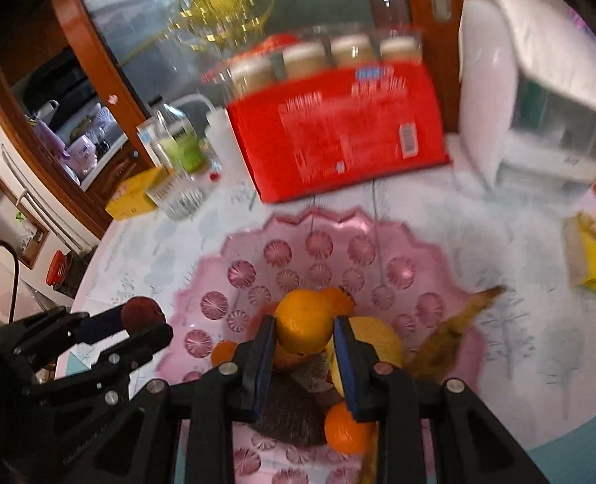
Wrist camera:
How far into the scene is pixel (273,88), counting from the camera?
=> Around 24.7 cm
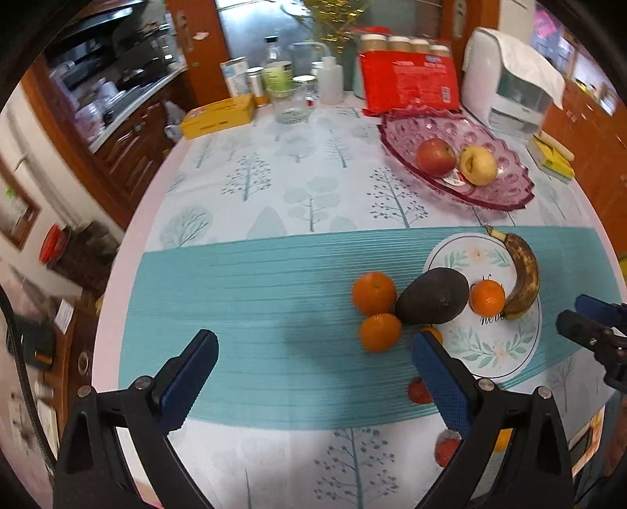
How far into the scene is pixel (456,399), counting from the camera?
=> Around 6.4 cm
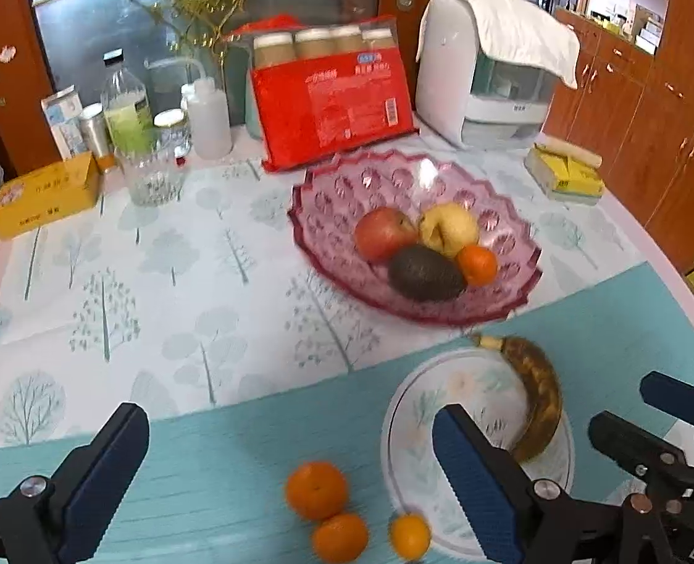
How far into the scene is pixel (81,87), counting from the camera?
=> Around 47.0 cm
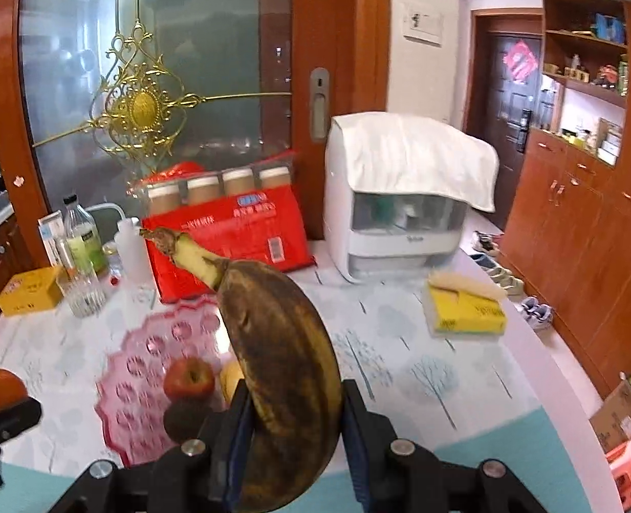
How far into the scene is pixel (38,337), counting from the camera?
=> Around 41.0 cm
